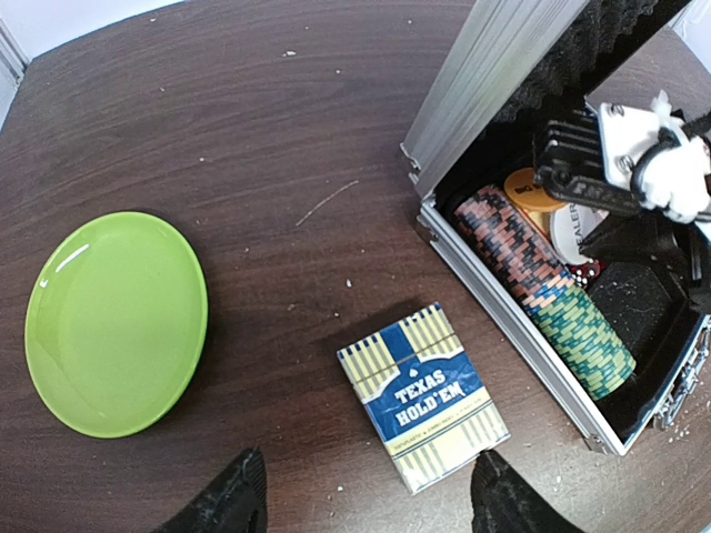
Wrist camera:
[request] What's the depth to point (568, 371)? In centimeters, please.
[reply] The depth is 19.2 centimeters.
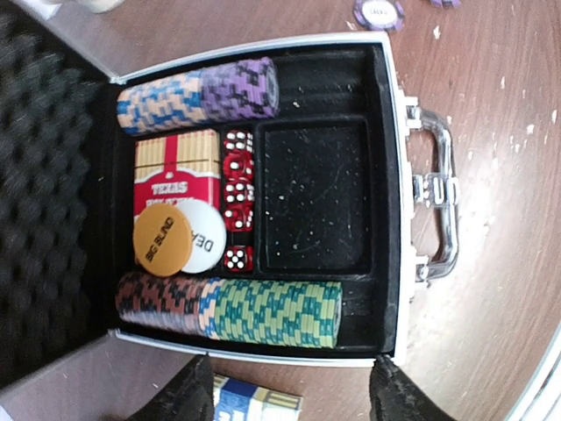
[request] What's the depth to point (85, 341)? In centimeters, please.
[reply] The depth is 15.7 centimeters.
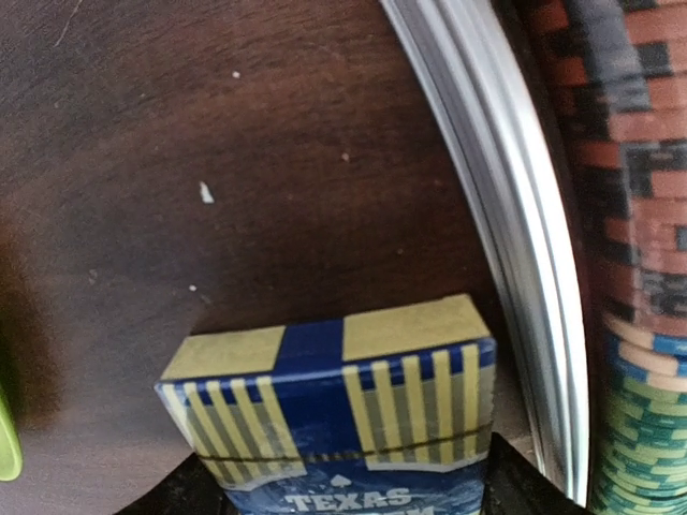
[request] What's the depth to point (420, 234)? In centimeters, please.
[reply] The depth is 7.1 centimeters.
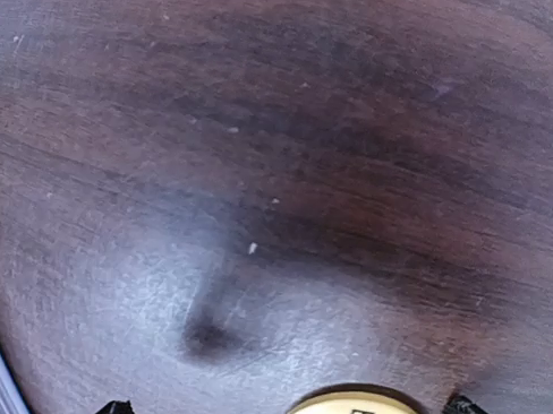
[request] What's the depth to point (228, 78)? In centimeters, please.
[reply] The depth is 8.2 centimeters.
